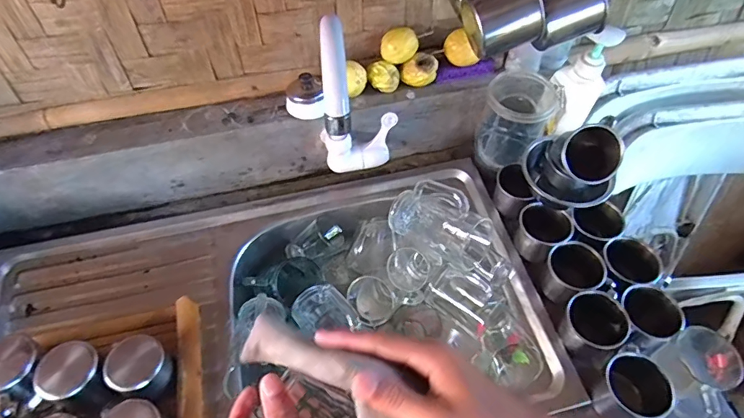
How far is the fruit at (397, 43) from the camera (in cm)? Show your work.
Edge pixels: (379, 46), (419, 46)
Real size ≈ 5.9 cm
Apparent size = 419 - 379 = 40 px
Focal length ≈ 450 px
Depth = focal length × real size / apparent size = 450 × 5.9 / 40 = 66.4 cm
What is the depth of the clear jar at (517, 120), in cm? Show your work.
Edge pixels: (517, 70), (517, 162)
Real size ≈ 14.1 cm
Apparent size = 162 - 70 = 92 px
Depth = focal length × real size / apparent size = 450 × 14.1 / 92 = 69.0 cm
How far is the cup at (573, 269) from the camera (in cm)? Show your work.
Edge pixels: (542, 273), (606, 273)
Real size ≈ 8.7 cm
Apparent size = 606 - 542 = 64 px
Depth = focal length × real size / apparent size = 450 × 8.7 / 64 = 61.2 cm
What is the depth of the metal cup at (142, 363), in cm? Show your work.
Edge pixels: (102, 367), (173, 367)
Real size ≈ 8.2 cm
Apparent size = 173 - 102 = 71 px
Depth = focal length × real size / apparent size = 450 × 8.2 / 71 = 52.0 cm
